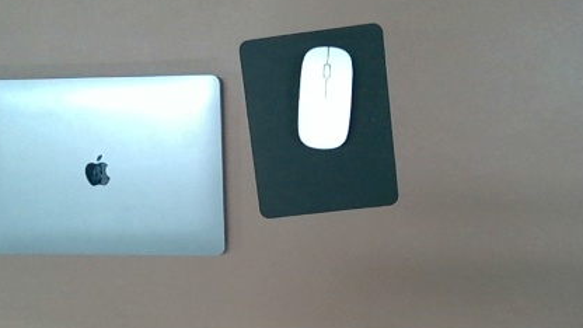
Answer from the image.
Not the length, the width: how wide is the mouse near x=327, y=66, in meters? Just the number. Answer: 0.058
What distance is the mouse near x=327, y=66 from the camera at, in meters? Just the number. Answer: 0.599
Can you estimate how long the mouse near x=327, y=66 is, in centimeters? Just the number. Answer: 11.3
